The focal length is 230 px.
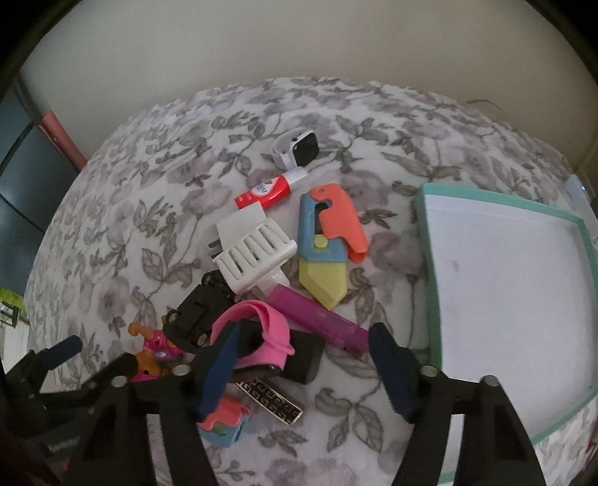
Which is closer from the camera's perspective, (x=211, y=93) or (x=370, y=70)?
(x=370, y=70)

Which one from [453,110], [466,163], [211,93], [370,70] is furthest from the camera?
[211,93]

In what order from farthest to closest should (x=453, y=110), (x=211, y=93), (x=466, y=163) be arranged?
1. (x=211, y=93)
2. (x=453, y=110)
3. (x=466, y=163)

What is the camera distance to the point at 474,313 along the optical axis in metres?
0.144

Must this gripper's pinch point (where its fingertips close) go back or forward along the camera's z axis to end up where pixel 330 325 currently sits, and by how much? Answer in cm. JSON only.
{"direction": "forward", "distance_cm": 2.6}

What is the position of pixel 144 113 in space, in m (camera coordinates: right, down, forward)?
(-0.480, -0.455, 0.457)

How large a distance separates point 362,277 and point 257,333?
0.094 meters

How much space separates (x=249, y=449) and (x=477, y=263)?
0.242 m

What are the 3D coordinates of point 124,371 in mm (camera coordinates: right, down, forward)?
(-124, 75, 110)

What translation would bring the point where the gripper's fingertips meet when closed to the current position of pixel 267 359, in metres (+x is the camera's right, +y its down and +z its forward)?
(-0.019, 0.010, -0.024)

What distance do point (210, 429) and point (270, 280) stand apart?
0.418 ft

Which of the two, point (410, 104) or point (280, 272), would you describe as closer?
point (280, 272)

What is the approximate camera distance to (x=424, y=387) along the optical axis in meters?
0.065

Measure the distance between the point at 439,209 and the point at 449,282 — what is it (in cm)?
7.1

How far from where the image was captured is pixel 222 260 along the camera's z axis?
14.6cm

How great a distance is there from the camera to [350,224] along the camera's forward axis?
0.173 metres

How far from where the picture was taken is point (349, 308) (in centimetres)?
16.7

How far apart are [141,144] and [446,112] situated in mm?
578

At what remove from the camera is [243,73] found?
0.374 meters

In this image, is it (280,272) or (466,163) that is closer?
(280,272)

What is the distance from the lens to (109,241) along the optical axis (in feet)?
0.790

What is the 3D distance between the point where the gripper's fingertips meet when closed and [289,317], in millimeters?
37

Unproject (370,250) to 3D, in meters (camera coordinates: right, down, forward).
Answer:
(0.055, -0.011, 0.183)

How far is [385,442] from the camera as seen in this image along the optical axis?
4.75 inches

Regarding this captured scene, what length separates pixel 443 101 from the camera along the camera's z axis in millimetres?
270

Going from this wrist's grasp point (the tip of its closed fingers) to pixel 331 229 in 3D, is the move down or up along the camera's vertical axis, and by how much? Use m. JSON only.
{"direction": "up", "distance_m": 0.062}

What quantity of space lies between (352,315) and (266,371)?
82 millimetres
